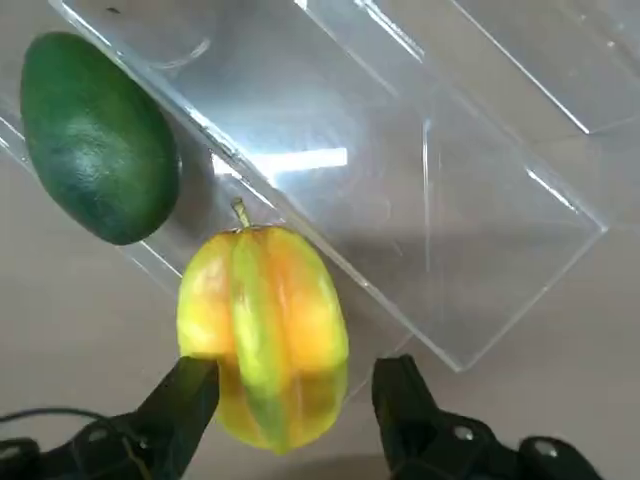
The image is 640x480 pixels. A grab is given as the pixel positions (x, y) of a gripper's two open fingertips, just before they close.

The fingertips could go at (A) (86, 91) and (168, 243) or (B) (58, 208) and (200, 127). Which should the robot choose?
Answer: B

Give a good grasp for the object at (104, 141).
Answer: [[26, 164], [186, 79]]

